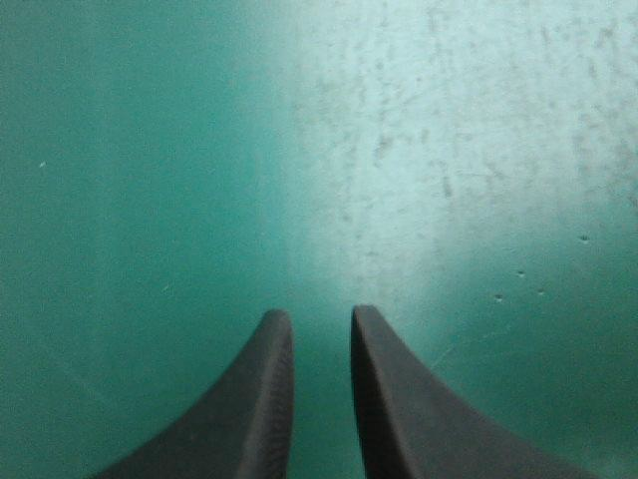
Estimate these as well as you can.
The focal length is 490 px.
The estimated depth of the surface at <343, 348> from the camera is twenty centimetres.
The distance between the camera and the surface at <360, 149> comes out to twenty-one centimetres.
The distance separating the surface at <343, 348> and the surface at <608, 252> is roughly eleven centimetres.
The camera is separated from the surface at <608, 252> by twenty centimetres.
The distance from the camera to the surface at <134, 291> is twenty-one centimetres.
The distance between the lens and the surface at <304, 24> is twenty-three centimetres.
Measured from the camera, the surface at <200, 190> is twenty-one centimetres away.
